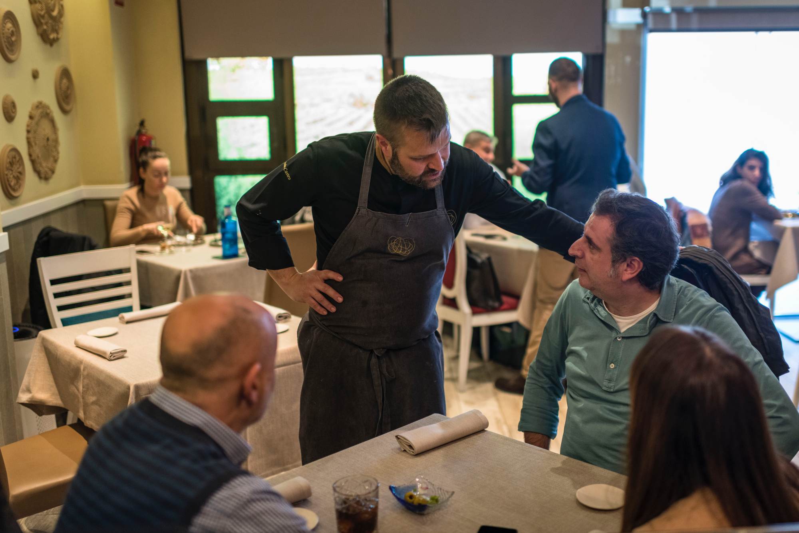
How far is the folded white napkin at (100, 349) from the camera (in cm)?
252.1
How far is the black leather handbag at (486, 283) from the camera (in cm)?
425.0
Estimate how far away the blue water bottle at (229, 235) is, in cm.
396.5
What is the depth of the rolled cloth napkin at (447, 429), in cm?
165.0
